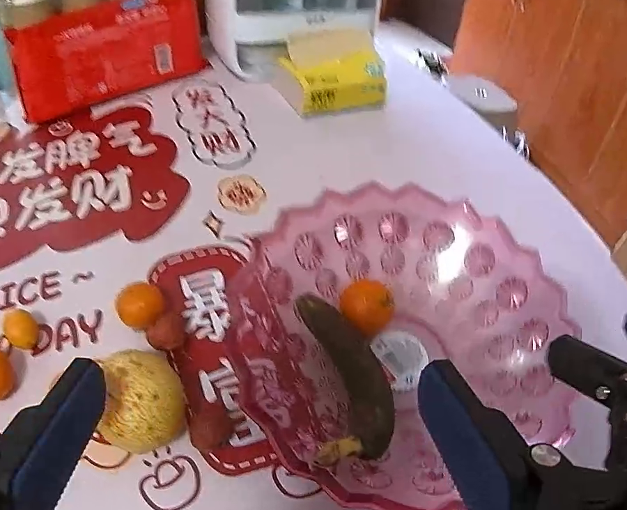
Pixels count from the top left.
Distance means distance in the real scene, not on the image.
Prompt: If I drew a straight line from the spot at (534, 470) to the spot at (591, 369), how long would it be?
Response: 9 cm or so.

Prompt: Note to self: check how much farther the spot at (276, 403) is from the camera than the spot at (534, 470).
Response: Approximately 18 cm.

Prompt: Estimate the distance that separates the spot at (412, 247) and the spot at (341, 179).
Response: 14 cm

